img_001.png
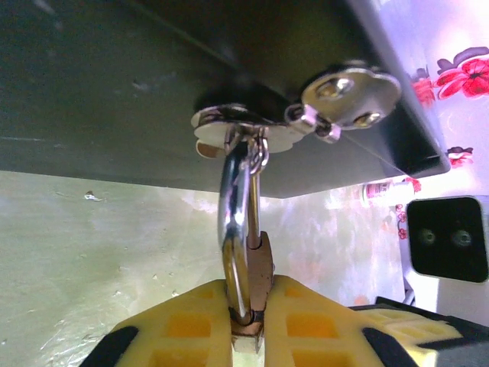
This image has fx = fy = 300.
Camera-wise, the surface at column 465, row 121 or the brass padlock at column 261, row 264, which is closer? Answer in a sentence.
Of the surface at column 465, row 121 and the brass padlock at column 261, row 264, the one in front from the camera's view is the brass padlock at column 261, row 264.
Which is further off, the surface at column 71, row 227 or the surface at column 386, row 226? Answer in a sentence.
For the surface at column 71, row 227 versus the surface at column 386, row 226, the deeper object is the surface at column 386, row 226.
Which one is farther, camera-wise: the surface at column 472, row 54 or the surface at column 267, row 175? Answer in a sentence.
Of the surface at column 472, row 54 and the surface at column 267, row 175, the one sitting further away is the surface at column 472, row 54.
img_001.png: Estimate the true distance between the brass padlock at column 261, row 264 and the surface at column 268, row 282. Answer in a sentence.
The 3D distance between the brass padlock at column 261, row 264 and the surface at column 268, row 282 comes to 5 mm.
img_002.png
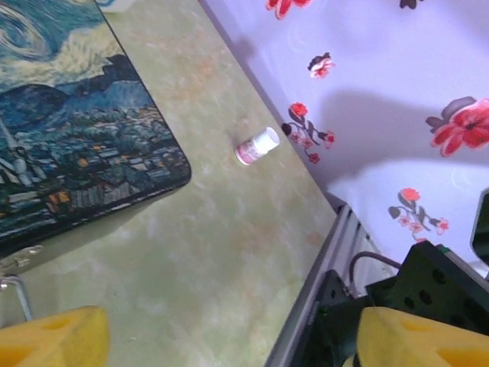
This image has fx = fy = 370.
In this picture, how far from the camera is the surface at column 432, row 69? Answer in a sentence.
From the lens, the surface at column 432, row 69 is about 581 mm away.
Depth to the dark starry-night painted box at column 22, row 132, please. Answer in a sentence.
The camera is separated from the dark starry-night painted box at column 22, row 132 by 156 mm.
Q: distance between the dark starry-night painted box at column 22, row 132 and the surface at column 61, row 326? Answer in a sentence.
Taking depth into account, the dark starry-night painted box at column 22, row 132 and the surface at column 61, row 326 are 112 mm apart.
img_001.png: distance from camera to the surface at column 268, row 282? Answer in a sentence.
The surface at column 268, row 282 is at a depth of 81 mm.
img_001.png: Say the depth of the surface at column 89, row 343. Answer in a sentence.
Seen from the camera, the surface at column 89, row 343 lies at a depth of 99 mm.
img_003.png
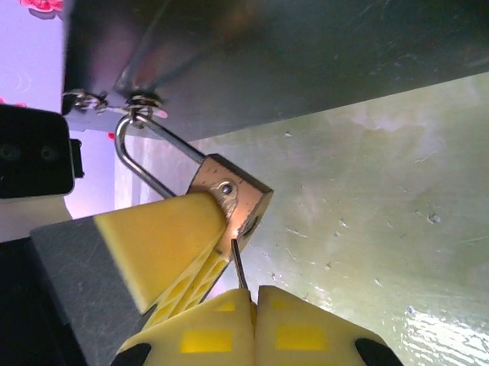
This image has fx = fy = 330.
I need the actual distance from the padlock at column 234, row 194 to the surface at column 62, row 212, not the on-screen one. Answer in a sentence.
A straight line from the padlock at column 234, row 194 to the surface at column 62, row 212 would be 101 mm long.
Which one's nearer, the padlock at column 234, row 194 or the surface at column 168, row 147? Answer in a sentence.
Comparing the padlock at column 234, row 194 with the surface at column 168, row 147, the nearer to the camera is the padlock at column 234, row 194.
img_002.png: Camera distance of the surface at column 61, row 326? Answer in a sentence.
Relative to the camera, the surface at column 61, row 326 sits at a depth of 76 mm.
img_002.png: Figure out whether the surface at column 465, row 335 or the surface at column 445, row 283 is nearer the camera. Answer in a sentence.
Measured from the camera, the closer of the surface at column 445, row 283 and the surface at column 465, row 335 is the surface at column 465, row 335.
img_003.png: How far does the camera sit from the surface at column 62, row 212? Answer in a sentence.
Looking through the camera, the surface at column 62, row 212 is about 161 mm away.
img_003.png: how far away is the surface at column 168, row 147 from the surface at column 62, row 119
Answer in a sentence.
The segment joining the surface at column 62, row 119 and the surface at column 168, row 147 has a length of 179 mm.
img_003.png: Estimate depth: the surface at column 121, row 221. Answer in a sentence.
Relative to the camera, the surface at column 121, row 221 sits at a depth of 104 mm.
